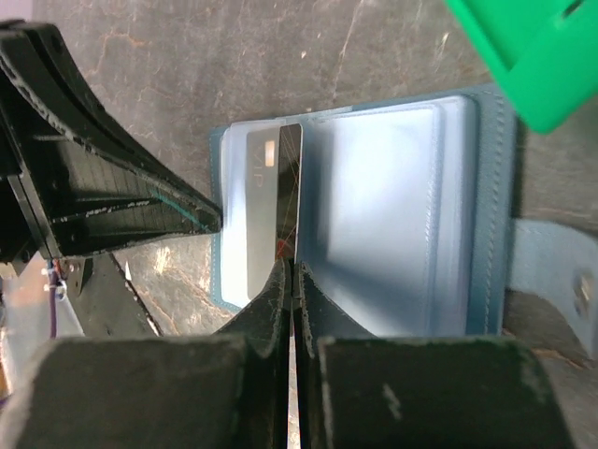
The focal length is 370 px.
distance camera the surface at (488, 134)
Around 11.5 cm
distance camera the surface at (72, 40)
Around 38.3 cm
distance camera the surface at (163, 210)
Around 19.2 cm
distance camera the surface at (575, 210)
Around 10.3 cm
